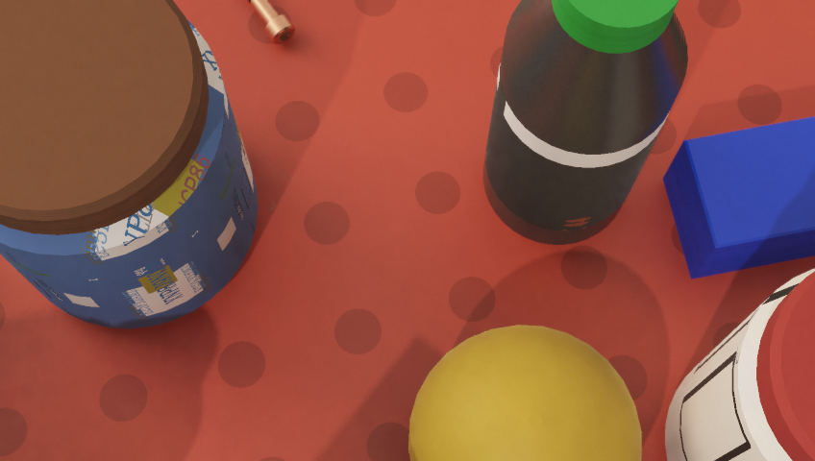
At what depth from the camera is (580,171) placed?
340 millimetres

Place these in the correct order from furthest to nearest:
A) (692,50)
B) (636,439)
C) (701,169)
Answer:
1. (692,50)
2. (701,169)
3. (636,439)

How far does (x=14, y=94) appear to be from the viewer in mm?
307

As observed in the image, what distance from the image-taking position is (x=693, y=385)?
348 mm

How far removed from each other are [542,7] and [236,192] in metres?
0.109

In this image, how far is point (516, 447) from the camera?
1.037 ft

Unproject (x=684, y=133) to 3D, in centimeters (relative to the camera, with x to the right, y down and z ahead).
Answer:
(9.5, -3.3, 41.6)

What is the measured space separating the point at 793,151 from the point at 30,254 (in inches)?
9.00

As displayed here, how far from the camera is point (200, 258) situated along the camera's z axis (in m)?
0.357

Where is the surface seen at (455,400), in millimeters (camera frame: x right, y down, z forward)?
(13, 46, 327)

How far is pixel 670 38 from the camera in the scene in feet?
1.001

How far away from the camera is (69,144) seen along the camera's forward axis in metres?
0.302

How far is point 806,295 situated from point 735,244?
8.9 cm

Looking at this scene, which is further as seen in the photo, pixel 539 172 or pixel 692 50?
pixel 692 50

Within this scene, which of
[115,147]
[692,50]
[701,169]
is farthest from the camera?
[692,50]

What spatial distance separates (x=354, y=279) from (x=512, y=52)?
11.2 cm

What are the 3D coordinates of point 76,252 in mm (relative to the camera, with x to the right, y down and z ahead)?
(-86, 6, 314)

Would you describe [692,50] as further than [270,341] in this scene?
Yes

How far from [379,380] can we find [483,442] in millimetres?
76

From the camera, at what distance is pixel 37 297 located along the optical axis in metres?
0.397

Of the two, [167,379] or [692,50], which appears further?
[692,50]

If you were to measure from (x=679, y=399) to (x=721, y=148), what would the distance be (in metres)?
0.079

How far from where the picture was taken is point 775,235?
0.368 m
